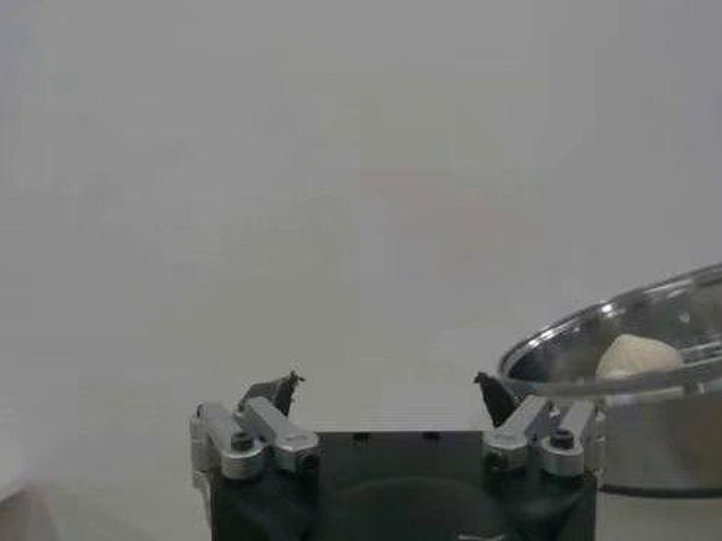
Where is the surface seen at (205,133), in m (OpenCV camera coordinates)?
(-0.208, -0.184, 0.646)

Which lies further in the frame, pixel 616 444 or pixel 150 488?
pixel 150 488

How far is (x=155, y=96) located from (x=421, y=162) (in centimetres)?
36.7

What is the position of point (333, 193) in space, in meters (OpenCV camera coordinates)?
(-0.037, -0.102, 0.644)

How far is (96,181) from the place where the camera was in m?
0.65

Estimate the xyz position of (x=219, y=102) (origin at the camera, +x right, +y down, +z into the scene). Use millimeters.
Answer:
(-188, -224, 644)

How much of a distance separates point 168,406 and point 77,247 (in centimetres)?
24.9

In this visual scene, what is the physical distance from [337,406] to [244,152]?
363mm

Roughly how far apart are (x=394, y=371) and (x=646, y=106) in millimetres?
481

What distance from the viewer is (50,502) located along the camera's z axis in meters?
0.67

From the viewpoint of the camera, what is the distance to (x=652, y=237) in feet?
2.08

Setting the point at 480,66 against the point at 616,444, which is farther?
the point at 480,66

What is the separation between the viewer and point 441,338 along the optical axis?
64.4 cm

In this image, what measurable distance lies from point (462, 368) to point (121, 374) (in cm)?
46.4

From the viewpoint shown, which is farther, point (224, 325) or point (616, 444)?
point (224, 325)

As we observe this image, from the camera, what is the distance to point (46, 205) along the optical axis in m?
0.66

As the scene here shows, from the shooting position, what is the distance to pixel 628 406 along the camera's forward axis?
0.27 metres

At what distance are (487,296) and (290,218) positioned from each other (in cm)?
28.1

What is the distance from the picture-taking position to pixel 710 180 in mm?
630

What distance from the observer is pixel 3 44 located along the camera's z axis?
64.6 centimetres

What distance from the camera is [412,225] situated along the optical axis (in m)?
0.64
